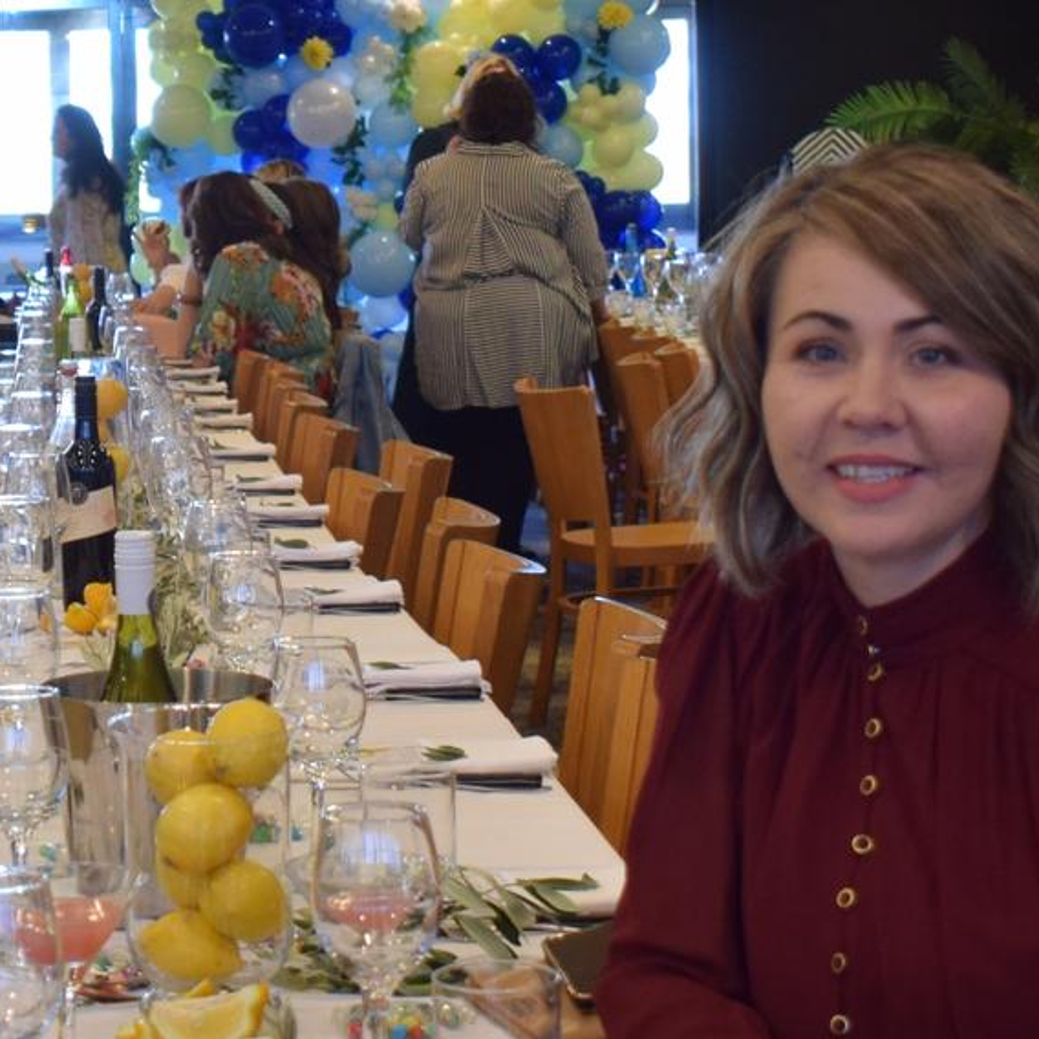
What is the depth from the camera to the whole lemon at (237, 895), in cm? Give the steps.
Edges: (198, 901), (287, 900)
Actual size across the view ~ 7.1 cm
Size in the image = sqrt((287 - 198)**2 + (901 - 900)**2) = 89 px
Focal length ~ 2400 px
Depth = focal length * actual size / size in the image = 2400 * 7.1 / 89 = 191.5 cm
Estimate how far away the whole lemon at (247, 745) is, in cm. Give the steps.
Edges: (247, 699), (247, 791)
Actual size across the view ~ 7.5 cm
Size in the image = 791 - 699 = 92 px
Depth = focal length * actual size / size in the image = 2400 * 7.5 / 92 = 195.7 cm
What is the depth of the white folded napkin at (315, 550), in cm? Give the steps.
Edges: (269, 545), (361, 551)
Actual size across the view ~ 17.9 cm
Size in the image = sqrt((361 - 269)**2 + (551 - 545)**2) = 92 px
Depth = focal length * actual size / size in the image = 2400 * 17.9 / 92 = 467.0 cm
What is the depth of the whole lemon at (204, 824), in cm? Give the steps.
Edges: (154, 827), (253, 827)
Actual size across the view ~ 7.9 cm
Size in the image = 253 - 154 = 99 px
Depth = focal length * actual size / size in the image = 2400 * 7.9 / 99 = 191.5 cm
